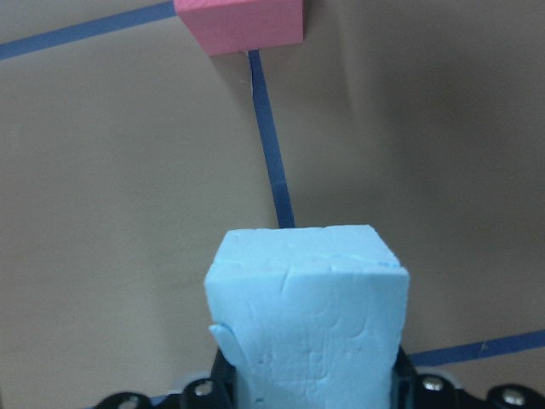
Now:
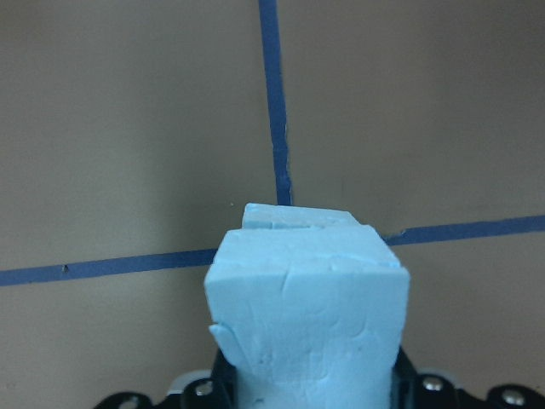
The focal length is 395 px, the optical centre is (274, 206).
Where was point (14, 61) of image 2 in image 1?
[429, 142]
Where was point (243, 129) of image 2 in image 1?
out of view
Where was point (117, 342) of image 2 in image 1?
out of view
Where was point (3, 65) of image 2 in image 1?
[418, 146]
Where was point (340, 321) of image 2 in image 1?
moved
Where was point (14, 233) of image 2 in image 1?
[428, 312]
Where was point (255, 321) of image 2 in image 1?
moved
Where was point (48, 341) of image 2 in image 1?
out of view
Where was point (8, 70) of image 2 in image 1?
[423, 150]
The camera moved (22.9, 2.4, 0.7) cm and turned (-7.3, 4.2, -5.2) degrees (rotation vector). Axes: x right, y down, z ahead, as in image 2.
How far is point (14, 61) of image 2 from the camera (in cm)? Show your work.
In image 1: (429, 142)
Lens distortion: small
Corrected for the turn = (429, 142) rotated by (7.3, -4.2, 5.2) degrees = (407, 105)
Disparity in x = 407 - 14 = 393 px
Pixels from centre = 407 - 274 = 133 px
Depth = (focal length * move right - pixels from centre * move ahead) / disparity = (395 * 22.9 - 133 * 0.7) / 393 = (9045.5 - 93.1) / 393 = 8952.4 / 393 = 22.8 cm
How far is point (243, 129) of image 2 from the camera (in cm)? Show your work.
In image 1: out of view, so can't triangulate
Depth by eye: about 23.2 cm
